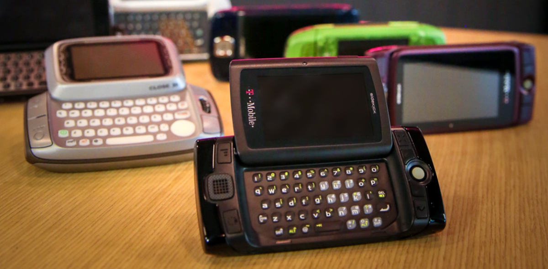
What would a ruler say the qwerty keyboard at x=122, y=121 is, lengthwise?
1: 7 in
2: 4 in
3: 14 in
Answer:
2: 4 in
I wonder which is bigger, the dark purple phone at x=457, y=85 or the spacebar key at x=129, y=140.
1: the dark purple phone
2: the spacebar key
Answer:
1: the dark purple phone
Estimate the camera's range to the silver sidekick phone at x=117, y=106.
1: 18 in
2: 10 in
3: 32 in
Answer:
1: 18 in
